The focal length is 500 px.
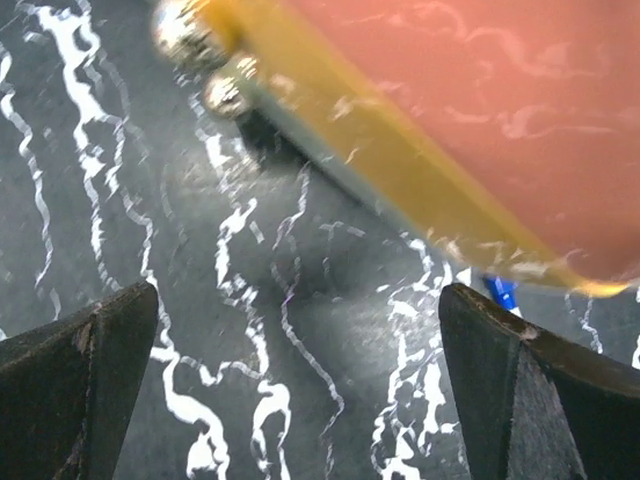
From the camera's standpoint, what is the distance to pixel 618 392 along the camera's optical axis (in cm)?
6.6

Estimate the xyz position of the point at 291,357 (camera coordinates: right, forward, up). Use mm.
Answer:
(-15, 273, -64)

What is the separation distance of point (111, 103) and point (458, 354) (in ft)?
0.726

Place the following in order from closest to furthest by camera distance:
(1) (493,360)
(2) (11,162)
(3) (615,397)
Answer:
(3) (615,397)
(1) (493,360)
(2) (11,162)

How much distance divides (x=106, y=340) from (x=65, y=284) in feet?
0.577

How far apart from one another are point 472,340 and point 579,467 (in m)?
0.049

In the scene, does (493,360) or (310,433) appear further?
(310,433)

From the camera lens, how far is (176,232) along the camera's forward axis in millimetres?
267

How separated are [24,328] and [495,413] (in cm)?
25.3

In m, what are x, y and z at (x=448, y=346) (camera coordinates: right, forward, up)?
(0.036, 0.140, -0.030)

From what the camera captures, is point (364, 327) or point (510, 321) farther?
point (364, 327)

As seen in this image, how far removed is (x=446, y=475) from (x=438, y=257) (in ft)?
0.402

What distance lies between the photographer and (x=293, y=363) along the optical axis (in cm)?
27.4

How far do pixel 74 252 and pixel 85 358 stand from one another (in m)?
0.183

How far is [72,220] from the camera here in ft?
0.868

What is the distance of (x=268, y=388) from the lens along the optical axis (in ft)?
0.898

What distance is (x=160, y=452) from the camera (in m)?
0.273

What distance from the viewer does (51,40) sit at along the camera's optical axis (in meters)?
0.260

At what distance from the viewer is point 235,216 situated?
26.8cm

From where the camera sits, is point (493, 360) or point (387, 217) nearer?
point (493, 360)

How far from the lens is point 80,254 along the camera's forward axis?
26.6cm

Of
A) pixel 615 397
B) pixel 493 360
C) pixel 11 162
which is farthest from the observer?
pixel 11 162

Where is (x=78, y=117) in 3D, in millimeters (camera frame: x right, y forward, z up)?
(-127, 262, 64)
